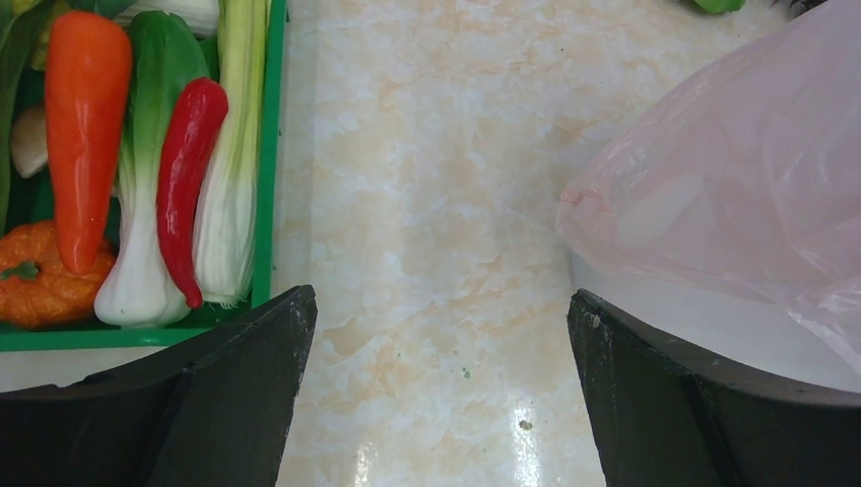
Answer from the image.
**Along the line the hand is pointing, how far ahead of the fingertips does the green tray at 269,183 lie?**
About 16.8 cm.

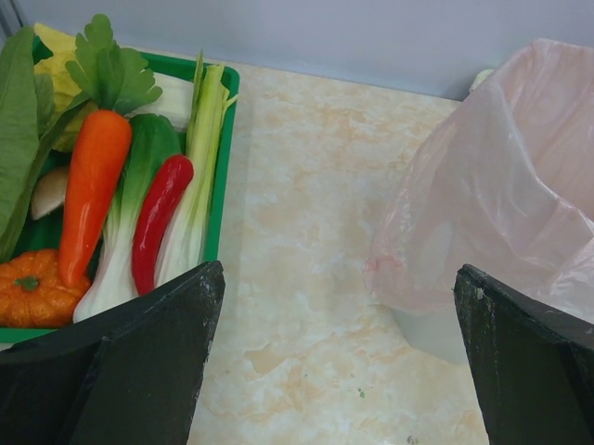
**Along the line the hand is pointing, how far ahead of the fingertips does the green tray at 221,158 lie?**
About 26.8 cm.

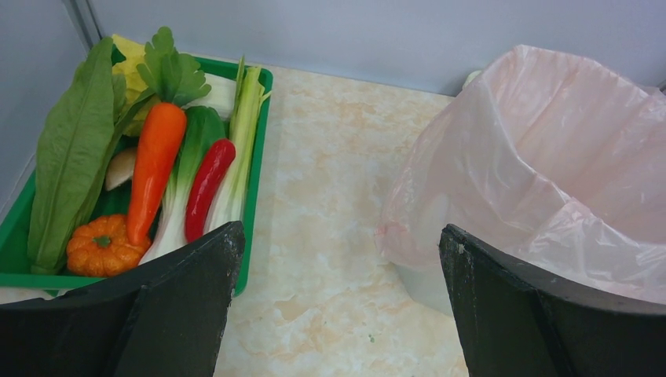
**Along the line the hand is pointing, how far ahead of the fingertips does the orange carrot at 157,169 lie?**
About 18.0 cm.

